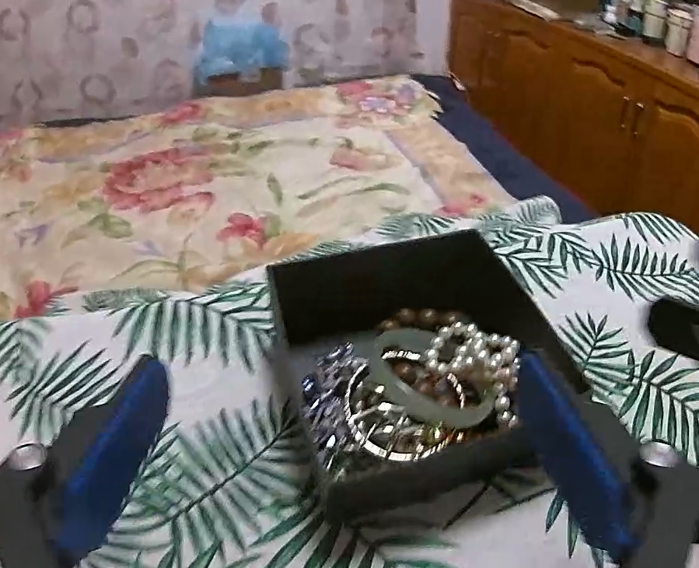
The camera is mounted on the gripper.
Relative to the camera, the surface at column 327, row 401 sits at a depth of 0.24 meters.
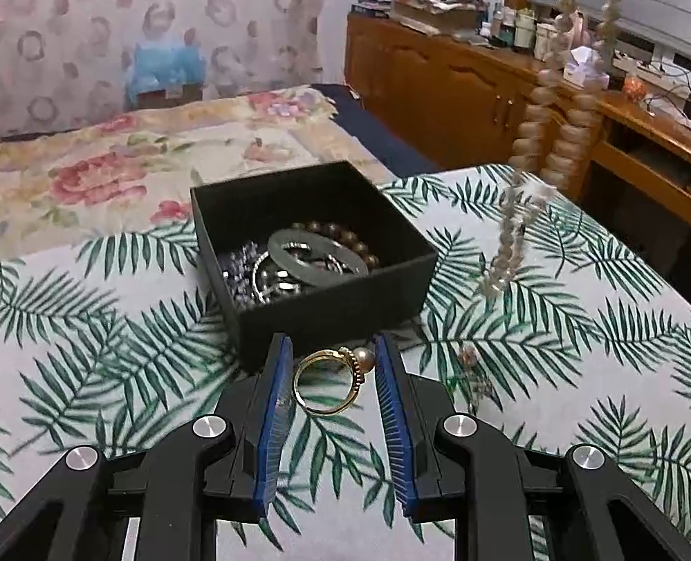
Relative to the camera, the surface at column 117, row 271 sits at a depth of 0.29 meters.
